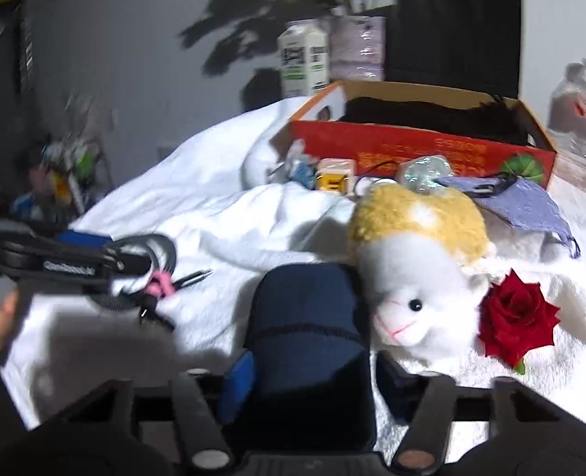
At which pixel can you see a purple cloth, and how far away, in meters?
(525, 208), 0.221 meters

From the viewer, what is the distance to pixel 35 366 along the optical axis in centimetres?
20.4

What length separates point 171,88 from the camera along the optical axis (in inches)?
44.69

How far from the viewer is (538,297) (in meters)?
0.166

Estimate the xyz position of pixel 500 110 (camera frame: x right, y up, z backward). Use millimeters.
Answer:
(332, 218, -472)

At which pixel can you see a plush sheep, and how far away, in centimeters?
[417,274], 16.7 centimeters

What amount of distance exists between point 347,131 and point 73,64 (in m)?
1.865

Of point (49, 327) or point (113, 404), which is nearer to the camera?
point (113, 404)

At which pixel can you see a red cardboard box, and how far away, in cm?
[422,142], 36.9 cm

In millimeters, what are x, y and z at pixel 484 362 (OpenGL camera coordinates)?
(114, -72, -175)

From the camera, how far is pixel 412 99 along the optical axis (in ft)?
1.761

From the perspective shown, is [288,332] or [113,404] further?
[288,332]

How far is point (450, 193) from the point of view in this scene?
8.60 inches

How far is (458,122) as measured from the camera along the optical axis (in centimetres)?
48.6

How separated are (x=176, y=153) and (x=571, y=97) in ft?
2.370

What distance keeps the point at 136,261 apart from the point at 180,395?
0.187 meters

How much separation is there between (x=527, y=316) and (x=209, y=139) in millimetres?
462

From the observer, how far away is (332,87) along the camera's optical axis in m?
0.544

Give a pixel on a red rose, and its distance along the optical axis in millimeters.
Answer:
(518, 316), 166 millimeters

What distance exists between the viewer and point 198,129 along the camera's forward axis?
115.9 cm

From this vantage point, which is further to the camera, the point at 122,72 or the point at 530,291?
the point at 122,72

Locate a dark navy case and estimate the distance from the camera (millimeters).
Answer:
(307,325), 168 millimeters
